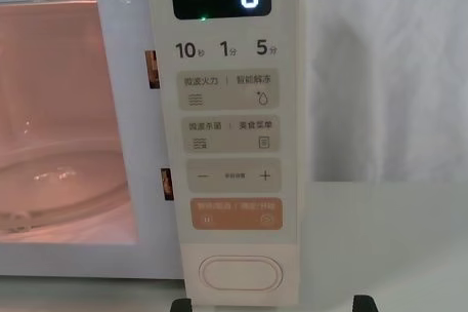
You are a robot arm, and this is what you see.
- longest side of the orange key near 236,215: 6 cm
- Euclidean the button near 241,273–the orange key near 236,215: 5 cm
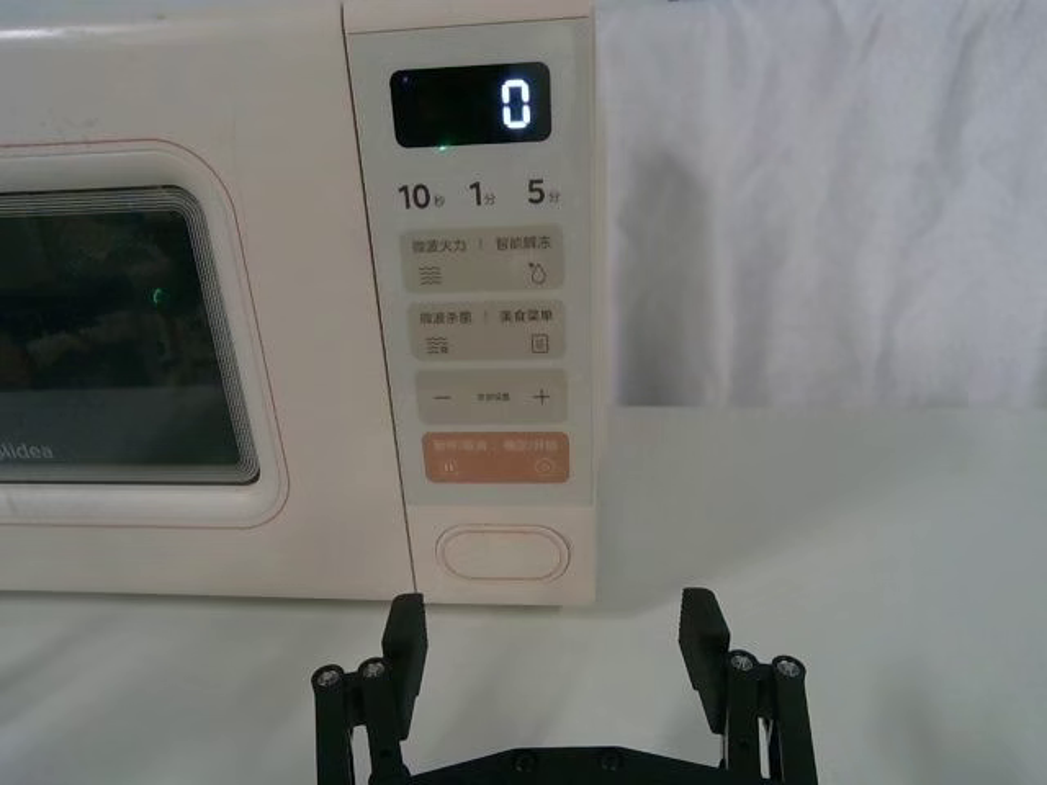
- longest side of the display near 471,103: 5 cm
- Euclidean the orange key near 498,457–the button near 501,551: 5 cm
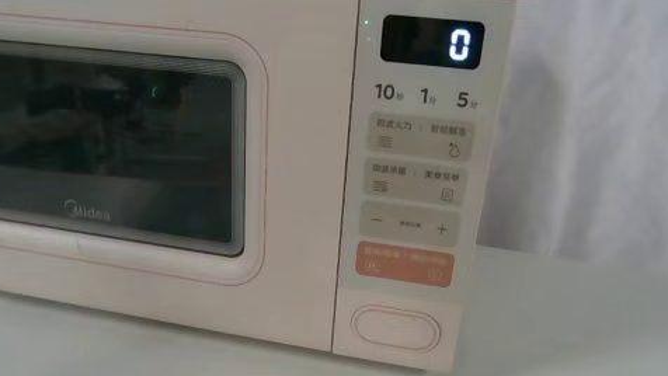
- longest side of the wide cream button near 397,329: 6 cm
